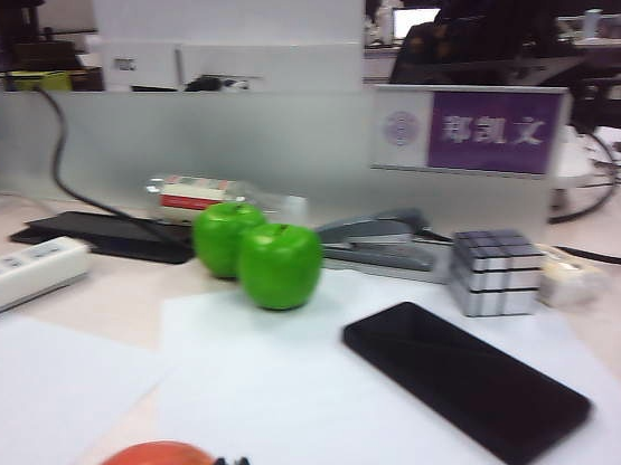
Query: Pulling the black phone to centre it in the picture: is the trailing edge its right or left side?
Result: right
Query: If a detector's box for the stapler landed squarely on the mirrored cube at (495,272), is the box displaced to the right or left of where it belongs?
Result: right
Query: If a background remover erased everything farther away than the nearer of the stapler and the black phone, would the stapler survive?
Result: no
Query: Were the black phone exchanged with an item placed at the very middle of the picture, in which direction, right or left, would the black phone be carried?
Result: left
Query: In a horizontally flipped copy of this photo, which side of the mirrored cube at (495,272) would the stapler be on: left or right?
Result: right
Query: Under the rule 'ignore the stapler unless it is the nearer of it and the black phone to the lens', is the stapler ignored?
Result: yes
